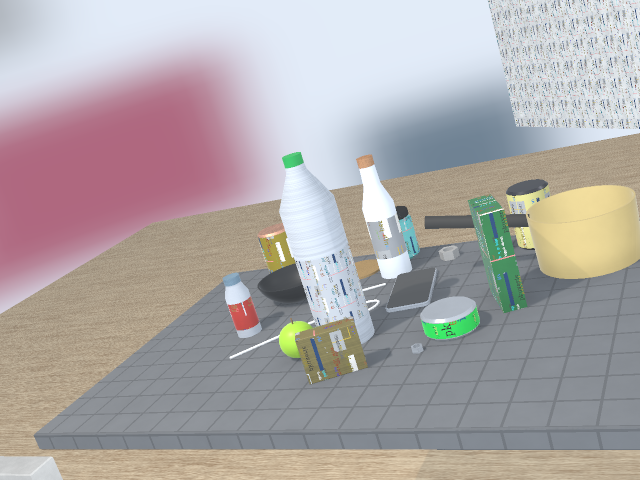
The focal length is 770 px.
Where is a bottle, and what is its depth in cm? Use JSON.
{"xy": [321, 249], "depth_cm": 116.2}
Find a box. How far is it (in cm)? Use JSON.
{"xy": [497, 253], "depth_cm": 113.6}
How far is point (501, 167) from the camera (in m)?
5.657
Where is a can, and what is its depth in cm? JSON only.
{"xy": [450, 318], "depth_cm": 112.1}
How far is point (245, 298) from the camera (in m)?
1.366
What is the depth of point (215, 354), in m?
1.349
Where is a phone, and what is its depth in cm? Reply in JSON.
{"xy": [412, 290], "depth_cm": 133.8}
